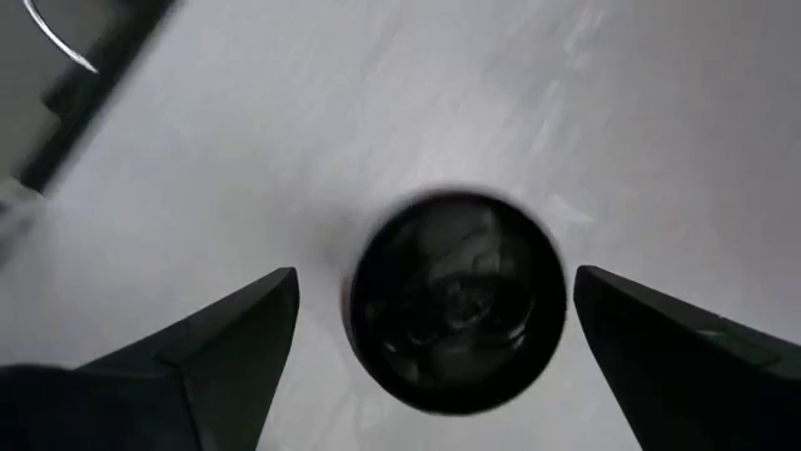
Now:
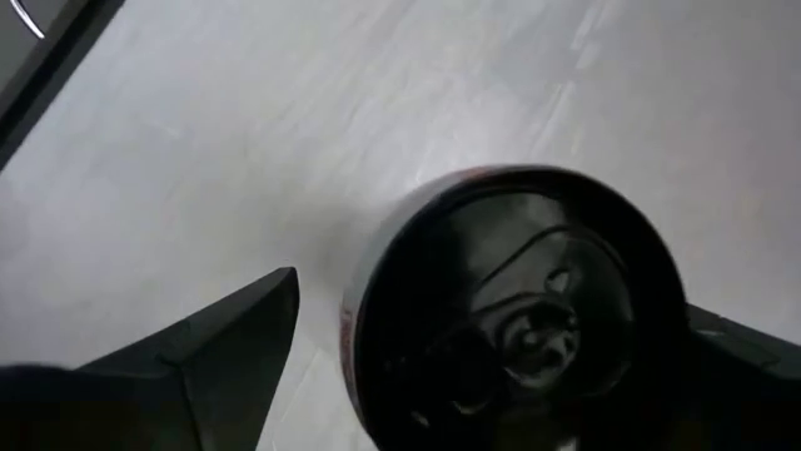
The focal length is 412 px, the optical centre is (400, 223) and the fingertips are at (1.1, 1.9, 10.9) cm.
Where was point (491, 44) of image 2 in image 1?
[487, 47]
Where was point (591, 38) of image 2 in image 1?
[584, 41]
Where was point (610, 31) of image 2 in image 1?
[600, 36]
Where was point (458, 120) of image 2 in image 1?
[452, 122]
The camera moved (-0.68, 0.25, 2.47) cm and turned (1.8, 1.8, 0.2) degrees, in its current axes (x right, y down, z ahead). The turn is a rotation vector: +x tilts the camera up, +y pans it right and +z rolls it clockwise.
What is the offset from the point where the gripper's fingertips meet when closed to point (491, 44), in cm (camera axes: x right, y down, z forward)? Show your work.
Same point in image 1: (487, 47)
Lens distortion: small
Without the rotation = (487, 47) rotated by (-1.8, -1.8, -0.2) degrees = (472, 63)
Disparity in x = 472 - 491 = -19 px
Pixels from centre = 472 - 400 = 72 px
Depth = (focal length * move right - pixels from centre * move ahead) / disparity = (412 * (-0.68) - 72 * 2.47) / (-19) = (-280.16 - 177.84) / (-19) = -458 / (-19) = 24.1 cm
Right of the camera = (x - centre x) * depth / focal length = (491 - 400) * 24.1 / 412 = 5.3 cm
Down from the camera = (y - centre y) * depth / focal length = (44 - 223) * 24.1 / 412 = -10.5 cm
Offset = (right, down, depth) - fingertips = (5.3, -10.5, 24.1) - (1.1, 1.9, 10.9) = (4.2, -12.4, 13.2) cm
Between the fingers? no
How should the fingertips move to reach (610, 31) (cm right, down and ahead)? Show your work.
Same point in image 1: (600, 36)
Lens distortion: small
Without the rotation = (600, 36) rotated by (-1.8, -1.8, -0.2) degrees = (581, 53)
Disparity in x = 581 - 610 = -29 px
Pixels from centre = 581 - 400 = 181 px
Depth = (focal length * move right - pixels from centre * move ahead) / disparity = (412 * (-0.68) - 181 * 2.47) / (-29) = (-280.16 - 447.07) / (-29) = -727.23 / (-29) = 25.1 cm
Right of the camera = (x - centre x) * depth / focal length = (610 - 400) * 25.1 / 412 = 12.8 cm
Down from the camera = (y - centre y) * depth / focal length = (31 - 223) * 25.1 / 412 = -11.7 cm
Offset = (right, down, depth) - fingertips = (12.8, -11.7, 25.1) - (1.1, 1.9, 10.9) = (11.7, -13.6, 14.2) cm
Between the fingers? no
